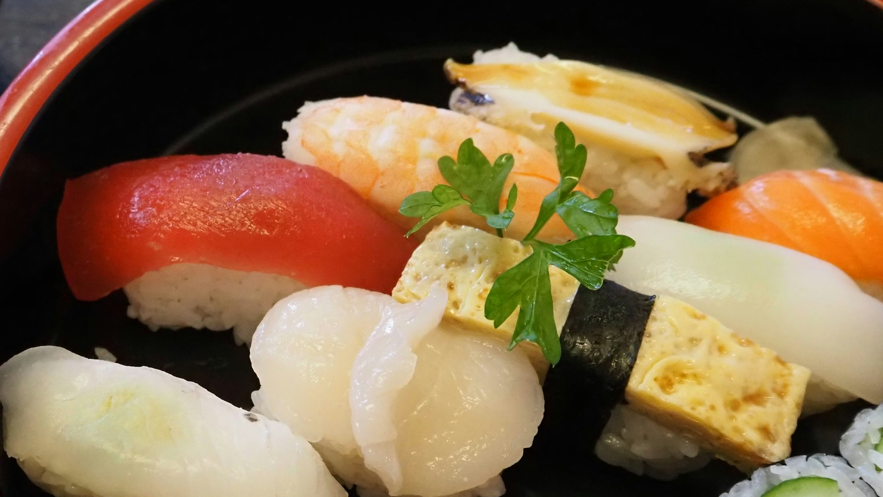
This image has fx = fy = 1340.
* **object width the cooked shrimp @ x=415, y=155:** 0.025 m
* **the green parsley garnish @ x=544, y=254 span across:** 0.033 m
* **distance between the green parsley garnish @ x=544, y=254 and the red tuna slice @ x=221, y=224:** 0.061 m
